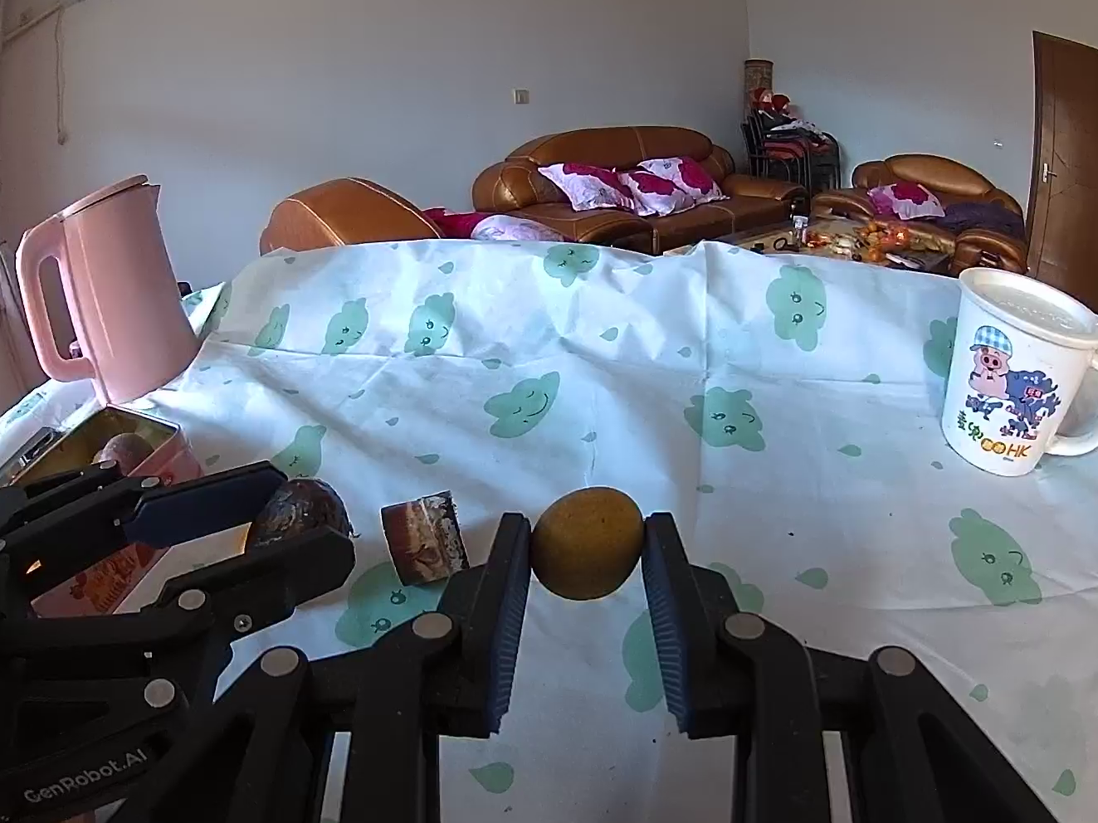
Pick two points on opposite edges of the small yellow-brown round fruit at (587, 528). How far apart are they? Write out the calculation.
Actual size ≈ 2.7 cm
Endpoints: (587, 488), (587, 600)
Size in pixels = 600 − 488 = 112 px
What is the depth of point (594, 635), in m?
0.17
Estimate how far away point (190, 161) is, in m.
1.61
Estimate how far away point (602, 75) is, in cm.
288.1
